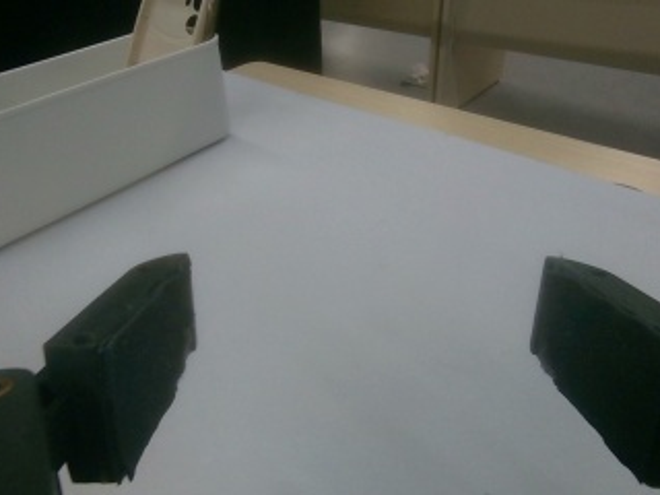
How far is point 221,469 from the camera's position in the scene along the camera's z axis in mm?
203

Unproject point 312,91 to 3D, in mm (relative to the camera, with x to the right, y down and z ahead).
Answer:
(-23, -205, 589)

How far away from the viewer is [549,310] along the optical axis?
92 mm

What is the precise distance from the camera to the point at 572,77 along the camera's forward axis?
220.4 centimetres

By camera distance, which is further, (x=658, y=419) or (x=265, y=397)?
(x=265, y=397)

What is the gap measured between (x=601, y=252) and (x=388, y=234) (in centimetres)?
13.8

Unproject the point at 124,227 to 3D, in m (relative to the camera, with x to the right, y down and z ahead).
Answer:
(-0.160, -0.015, 0.347)

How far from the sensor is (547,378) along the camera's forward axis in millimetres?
226

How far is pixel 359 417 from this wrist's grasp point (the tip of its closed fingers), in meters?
0.130

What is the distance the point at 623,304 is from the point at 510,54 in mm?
2625

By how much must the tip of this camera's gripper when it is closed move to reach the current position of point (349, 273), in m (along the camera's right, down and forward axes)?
(0.006, 0.010, 0.181)

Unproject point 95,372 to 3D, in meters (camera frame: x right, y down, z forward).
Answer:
(-0.032, 0.017, 0.061)

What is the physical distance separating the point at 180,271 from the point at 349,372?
166mm

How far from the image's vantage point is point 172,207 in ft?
1.193

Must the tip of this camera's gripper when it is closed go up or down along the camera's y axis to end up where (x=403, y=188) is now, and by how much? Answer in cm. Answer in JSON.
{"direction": "up", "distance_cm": 5.4}

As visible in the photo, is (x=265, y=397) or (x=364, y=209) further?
(x=364, y=209)

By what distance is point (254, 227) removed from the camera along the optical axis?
337mm

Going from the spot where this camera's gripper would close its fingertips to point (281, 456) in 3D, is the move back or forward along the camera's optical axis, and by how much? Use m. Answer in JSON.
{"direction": "forward", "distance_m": 0.093}

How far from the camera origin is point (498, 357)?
0.779 feet

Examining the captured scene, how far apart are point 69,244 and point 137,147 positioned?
99 mm

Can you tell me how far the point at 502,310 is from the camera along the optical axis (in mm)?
261

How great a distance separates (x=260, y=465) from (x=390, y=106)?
1.435 ft

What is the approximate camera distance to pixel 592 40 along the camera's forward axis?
1.418 metres

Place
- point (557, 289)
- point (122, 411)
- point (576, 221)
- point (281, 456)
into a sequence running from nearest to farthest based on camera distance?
1. point (122, 411)
2. point (557, 289)
3. point (281, 456)
4. point (576, 221)

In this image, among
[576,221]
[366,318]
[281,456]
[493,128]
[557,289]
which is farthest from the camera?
[493,128]

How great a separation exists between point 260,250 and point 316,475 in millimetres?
160

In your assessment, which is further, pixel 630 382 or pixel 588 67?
pixel 588 67
